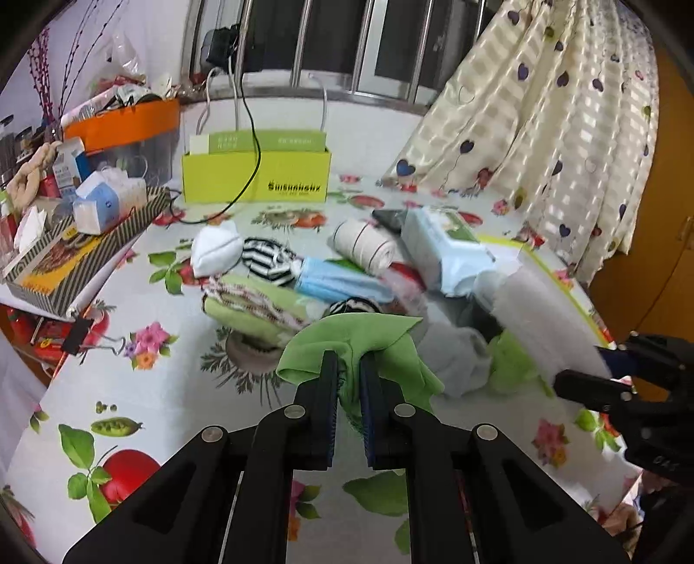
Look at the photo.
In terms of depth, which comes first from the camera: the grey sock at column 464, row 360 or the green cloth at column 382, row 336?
green cloth
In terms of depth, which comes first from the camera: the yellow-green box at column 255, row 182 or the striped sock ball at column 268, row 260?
striped sock ball
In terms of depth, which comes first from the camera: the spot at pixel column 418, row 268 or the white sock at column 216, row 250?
white sock at column 216, row 250
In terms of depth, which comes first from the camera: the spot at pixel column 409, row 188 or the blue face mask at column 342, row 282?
blue face mask at column 342, row 282
